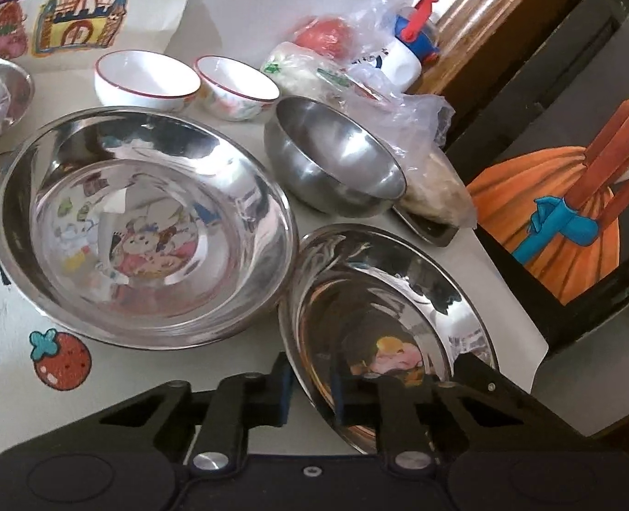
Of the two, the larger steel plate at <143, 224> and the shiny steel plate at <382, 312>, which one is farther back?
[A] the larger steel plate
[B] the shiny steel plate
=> [B] the shiny steel plate
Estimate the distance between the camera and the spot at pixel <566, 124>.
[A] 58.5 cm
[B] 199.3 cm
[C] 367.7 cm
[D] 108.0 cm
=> [A] 58.5 cm
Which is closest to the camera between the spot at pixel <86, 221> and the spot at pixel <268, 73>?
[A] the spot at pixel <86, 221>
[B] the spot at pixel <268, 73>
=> [A] the spot at pixel <86, 221>
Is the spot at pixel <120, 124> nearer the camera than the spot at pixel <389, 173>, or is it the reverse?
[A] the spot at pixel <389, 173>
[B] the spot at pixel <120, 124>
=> [B] the spot at pixel <120, 124>
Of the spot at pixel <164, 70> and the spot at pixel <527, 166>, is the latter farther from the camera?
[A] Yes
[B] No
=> [A] Yes
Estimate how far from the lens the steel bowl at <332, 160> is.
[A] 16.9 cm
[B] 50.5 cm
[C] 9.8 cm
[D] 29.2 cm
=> [D] 29.2 cm
